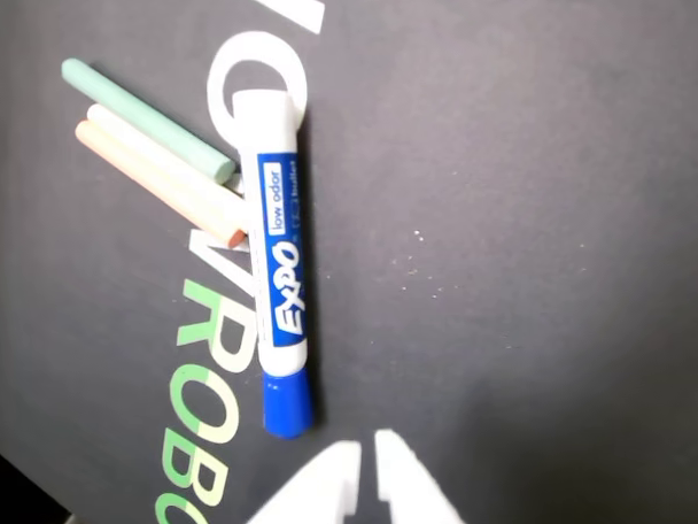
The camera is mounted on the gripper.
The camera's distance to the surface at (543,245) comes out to 11 cm.
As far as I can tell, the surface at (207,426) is 18 cm from the camera.
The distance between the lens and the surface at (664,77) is 9 cm.
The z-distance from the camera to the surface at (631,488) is 12 cm.
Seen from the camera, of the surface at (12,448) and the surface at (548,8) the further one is the surface at (12,448).
